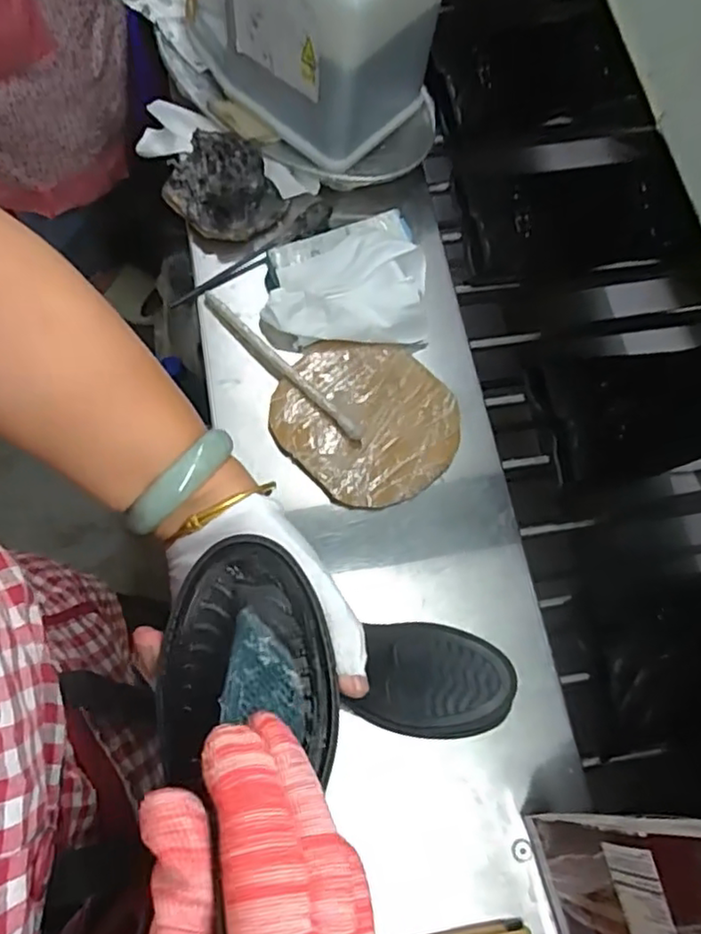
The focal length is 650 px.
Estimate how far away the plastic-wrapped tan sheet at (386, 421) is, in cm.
56.2
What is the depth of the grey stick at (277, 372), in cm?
56.6
